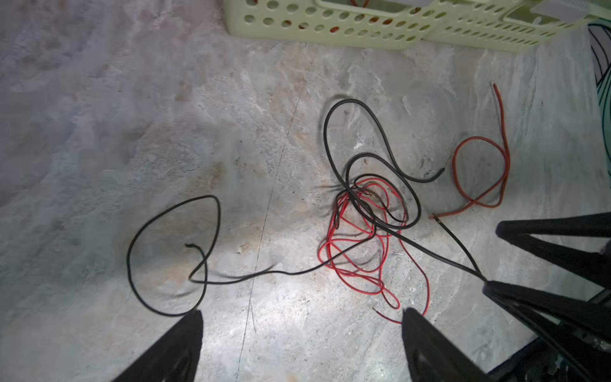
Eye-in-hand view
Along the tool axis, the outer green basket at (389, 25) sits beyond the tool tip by 17.2 centimeters.
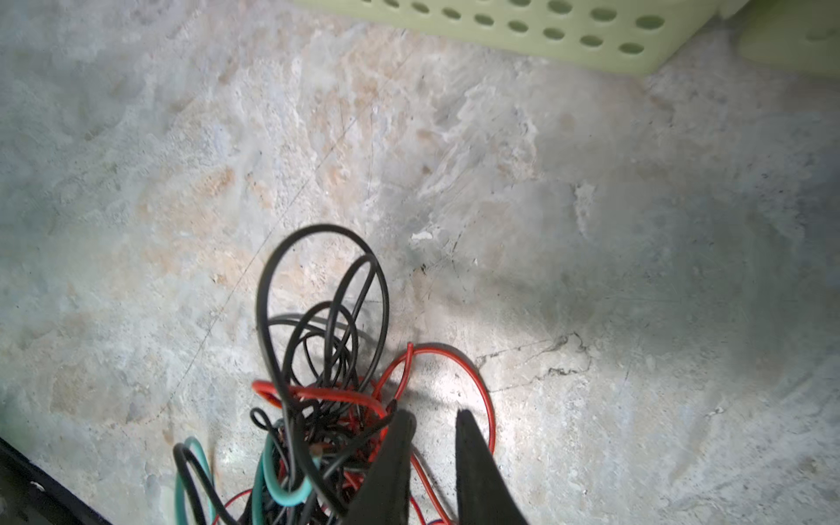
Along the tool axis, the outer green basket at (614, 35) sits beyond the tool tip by 6.9 centimeters.
